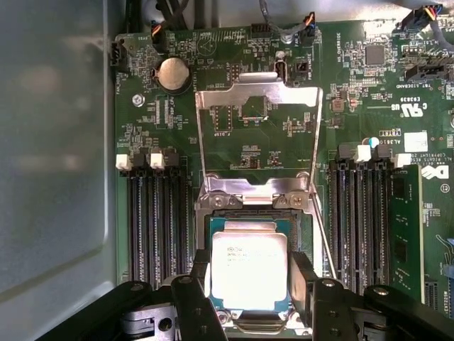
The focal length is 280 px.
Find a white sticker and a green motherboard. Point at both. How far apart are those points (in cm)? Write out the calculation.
White sticker: pixel (415, 141), depth ≈ 16.5 cm
Green motherboard: pixel (358, 60), depth ≈ 16.8 cm
Difference in the image plane ≈ 5.9 cm
Depth difference = 16.8 - 16.5 = 0.3 cm
Distance = √(difference in the image plane² + depth difference²) = √(5.9² + 0.3²) = 5.9 cm
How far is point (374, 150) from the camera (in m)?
0.15
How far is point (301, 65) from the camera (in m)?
0.17
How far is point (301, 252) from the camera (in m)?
0.15
